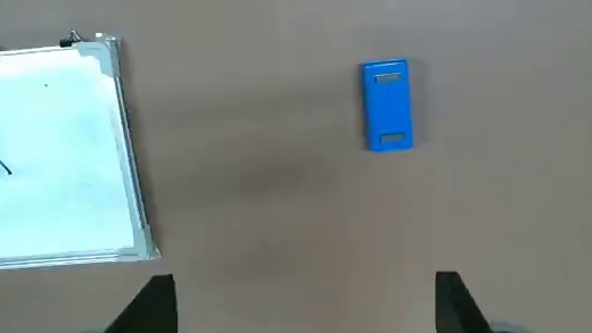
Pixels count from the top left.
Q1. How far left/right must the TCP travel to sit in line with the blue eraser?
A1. 2.7 inches right.

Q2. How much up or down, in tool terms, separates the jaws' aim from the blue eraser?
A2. A correction of 2.1 inches up.

